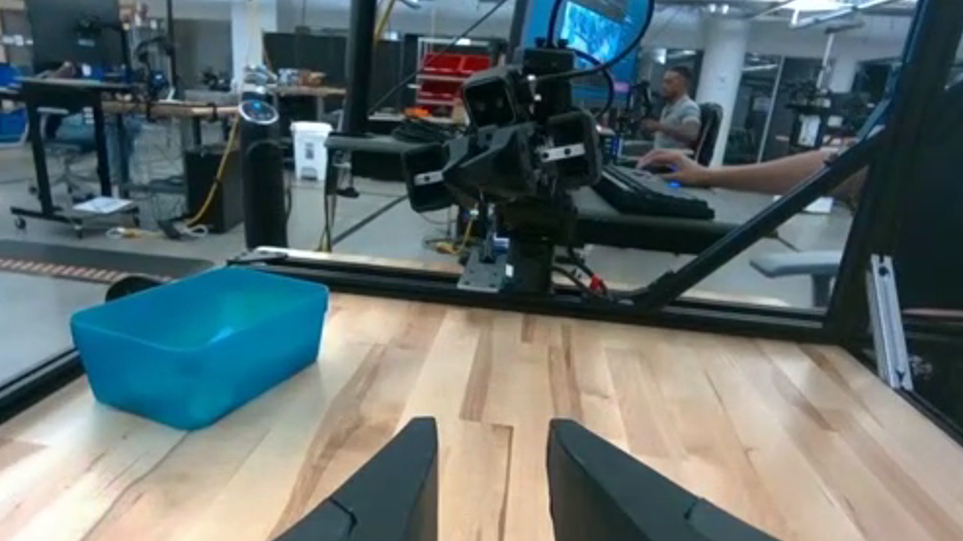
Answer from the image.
L/R offset to the blue bin @ x=182, y=379 from the tips?
1: right 19.0 centimetres
2: left 19.0 centimetres
2: left 19.0 centimetres

How far in front of the end effector tip, along its axis, is the blue bin @ x=182, y=379?
1: 53.1 centimetres
2: 17.8 centimetres
3: 10.3 centimetres
4: 30.8 centimetres
4: 30.8 centimetres

